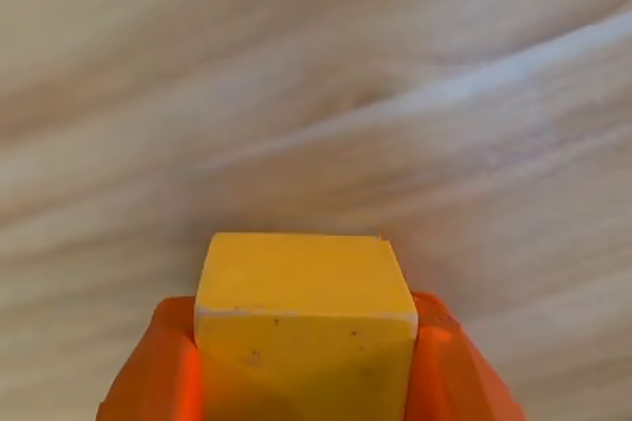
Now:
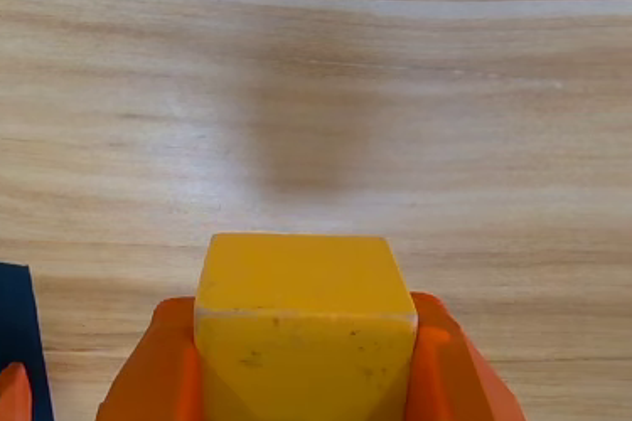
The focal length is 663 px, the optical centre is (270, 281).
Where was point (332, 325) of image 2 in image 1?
moved
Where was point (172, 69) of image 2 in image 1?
[149, 270]
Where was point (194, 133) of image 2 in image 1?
hidden
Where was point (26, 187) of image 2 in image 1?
out of view
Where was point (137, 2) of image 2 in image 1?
[83, 213]
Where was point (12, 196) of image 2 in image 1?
out of view
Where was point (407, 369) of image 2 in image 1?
moved
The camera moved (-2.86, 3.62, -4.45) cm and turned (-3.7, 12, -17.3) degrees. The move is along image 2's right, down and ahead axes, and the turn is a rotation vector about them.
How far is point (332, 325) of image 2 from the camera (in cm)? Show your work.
Match in image 1: it moved, so can't triangulate
Depth by eye ≈ 11.8 cm
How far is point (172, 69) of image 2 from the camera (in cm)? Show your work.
Match in image 1: (149, 270)
Lens distortion: small
Without the rotation = (149, 270) rotated by (3.7, -12, 17.3) degrees = (15, 166)
Disparity in x = 15 - 172 = -157 px
Pixels from centre = 15 - 270 = -255 px
Depth = (focal length · move right - pixels from centre · move ahead) / disparity = (663 · (-2.86) - (-255) · (-4.45)) / (-157) = (-1896.18 - 1134.75) / (-157) = -3030.93 / (-157) = 19.3 cm
